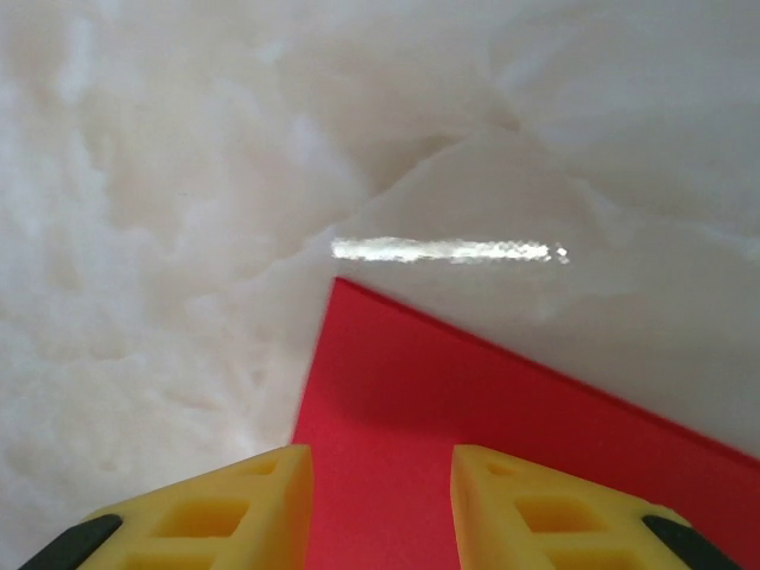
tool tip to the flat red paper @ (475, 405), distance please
Roughly 0.9 in.

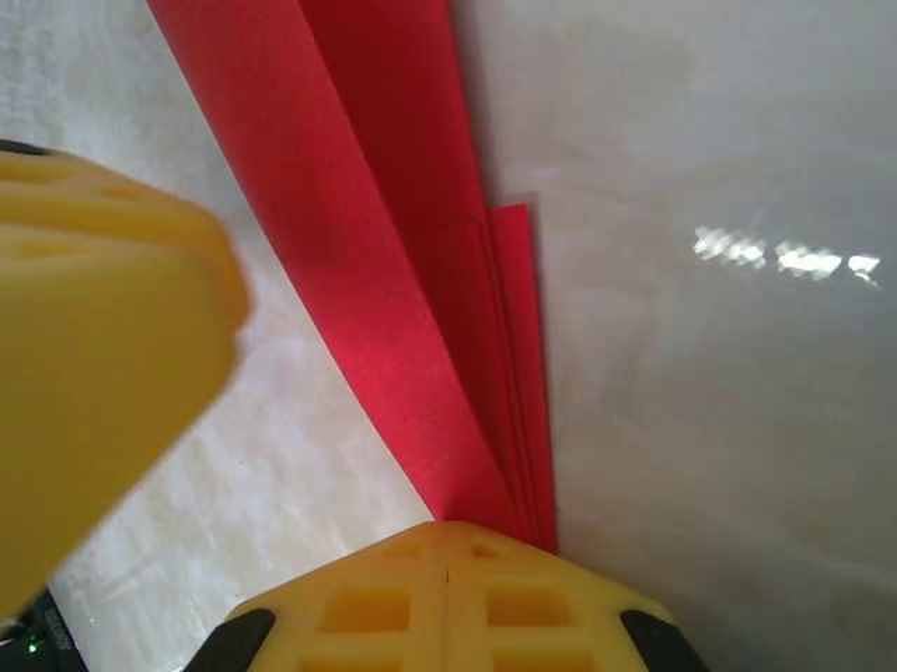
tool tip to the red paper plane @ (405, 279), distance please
Roughly 1.8 in.

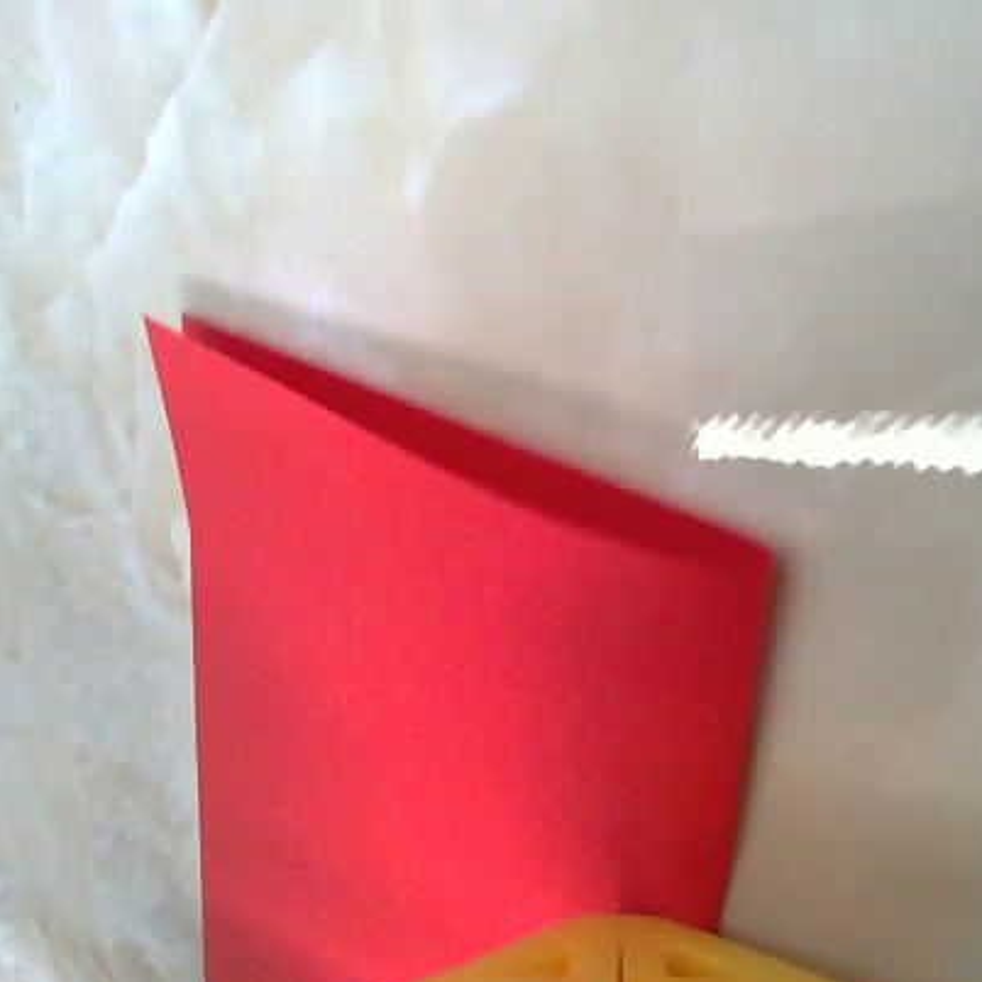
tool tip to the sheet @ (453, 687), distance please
Roughly 1.3 in.

